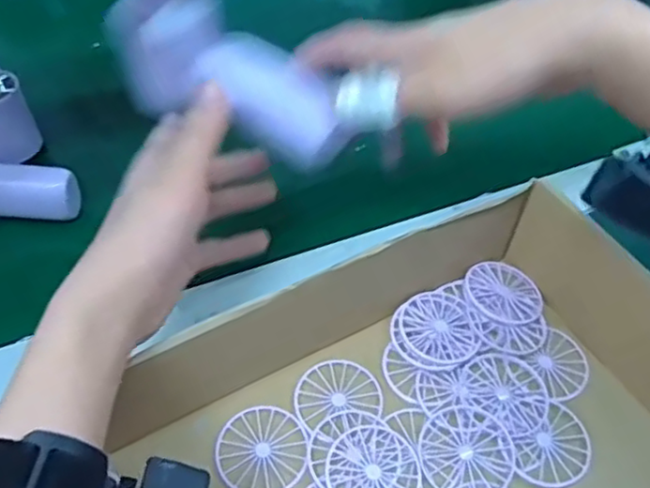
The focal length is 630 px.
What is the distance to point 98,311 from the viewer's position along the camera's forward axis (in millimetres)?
265

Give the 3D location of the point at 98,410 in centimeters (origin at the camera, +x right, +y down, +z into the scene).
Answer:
(-9.2, 6.8, 25.8)

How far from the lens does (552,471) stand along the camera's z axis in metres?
0.34

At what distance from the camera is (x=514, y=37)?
270mm

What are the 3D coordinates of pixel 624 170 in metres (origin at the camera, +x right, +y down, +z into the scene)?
(0.140, -0.034, 0.296)

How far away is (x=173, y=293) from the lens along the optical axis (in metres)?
0.32

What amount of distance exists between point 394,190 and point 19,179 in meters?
0.25

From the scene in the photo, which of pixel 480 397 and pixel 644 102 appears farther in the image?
pixel 480 397

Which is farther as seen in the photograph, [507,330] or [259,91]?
[507,330]

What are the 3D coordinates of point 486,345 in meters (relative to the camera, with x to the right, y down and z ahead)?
(0.098, 0.062, 0.385)

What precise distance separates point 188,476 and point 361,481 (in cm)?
10.5

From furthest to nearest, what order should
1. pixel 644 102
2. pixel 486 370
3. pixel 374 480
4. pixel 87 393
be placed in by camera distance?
1. pixel 486 370
2. pixel 374 480
3. pixel 644 102
4. pixel 87 393

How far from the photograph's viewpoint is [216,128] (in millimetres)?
307

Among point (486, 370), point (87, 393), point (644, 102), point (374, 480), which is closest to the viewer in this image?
point (87, 393)

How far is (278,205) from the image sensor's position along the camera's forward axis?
0.40 meters

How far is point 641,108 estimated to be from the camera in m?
0.28

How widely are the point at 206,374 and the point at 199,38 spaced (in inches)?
8.00

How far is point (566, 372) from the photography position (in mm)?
383

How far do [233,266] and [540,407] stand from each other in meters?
0.20

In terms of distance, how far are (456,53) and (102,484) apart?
234 mm

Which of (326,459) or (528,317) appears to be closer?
(326,459)

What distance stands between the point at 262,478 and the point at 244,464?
1.2cm

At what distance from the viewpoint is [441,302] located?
0.40 metres
